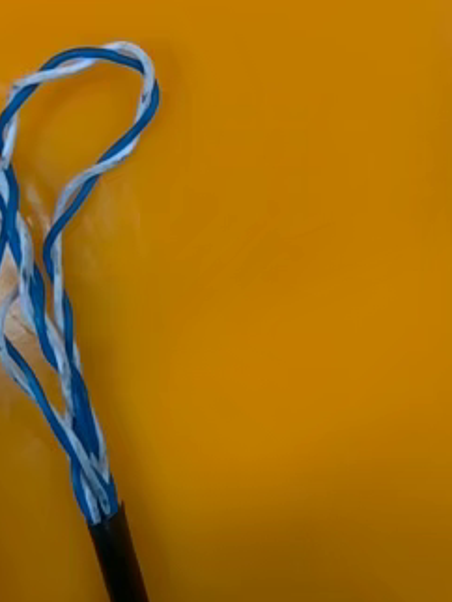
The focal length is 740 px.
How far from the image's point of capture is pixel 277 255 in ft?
0.322

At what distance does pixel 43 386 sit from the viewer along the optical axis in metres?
0.101

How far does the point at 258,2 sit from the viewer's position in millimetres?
94

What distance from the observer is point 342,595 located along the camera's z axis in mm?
105

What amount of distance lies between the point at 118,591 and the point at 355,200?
0.062 meters

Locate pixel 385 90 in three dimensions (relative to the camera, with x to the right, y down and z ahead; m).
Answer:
(0.020, -0.027, 0.095)

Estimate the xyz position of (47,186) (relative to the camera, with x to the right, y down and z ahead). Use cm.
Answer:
(-2.3, -1.5, 9.8)

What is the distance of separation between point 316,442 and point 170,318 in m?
0.026

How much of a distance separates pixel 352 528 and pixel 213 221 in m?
0.047

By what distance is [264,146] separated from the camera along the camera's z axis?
96 millimetres

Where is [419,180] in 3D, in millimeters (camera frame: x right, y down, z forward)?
(25, -16, 96)

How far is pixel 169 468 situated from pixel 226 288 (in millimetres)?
27

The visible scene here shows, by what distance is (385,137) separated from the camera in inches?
3.75

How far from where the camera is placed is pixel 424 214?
0.317ft

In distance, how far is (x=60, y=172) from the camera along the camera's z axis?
3.83 inches

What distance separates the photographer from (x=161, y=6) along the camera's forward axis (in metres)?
0.094
